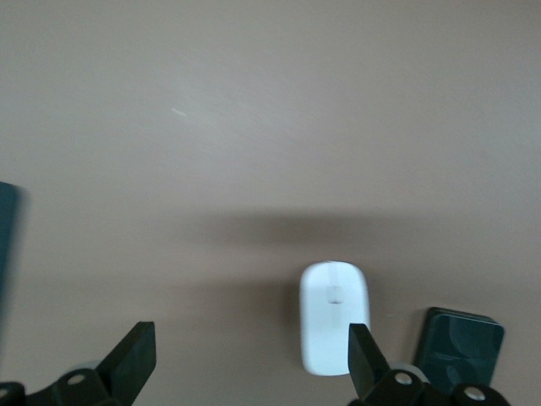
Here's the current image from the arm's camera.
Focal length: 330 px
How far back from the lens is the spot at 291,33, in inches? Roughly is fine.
11in
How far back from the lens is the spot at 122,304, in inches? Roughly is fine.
12in
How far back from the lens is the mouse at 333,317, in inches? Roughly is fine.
12in
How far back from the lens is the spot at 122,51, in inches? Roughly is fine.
11in
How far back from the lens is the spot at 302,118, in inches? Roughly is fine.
12in
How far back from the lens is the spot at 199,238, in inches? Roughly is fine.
12in
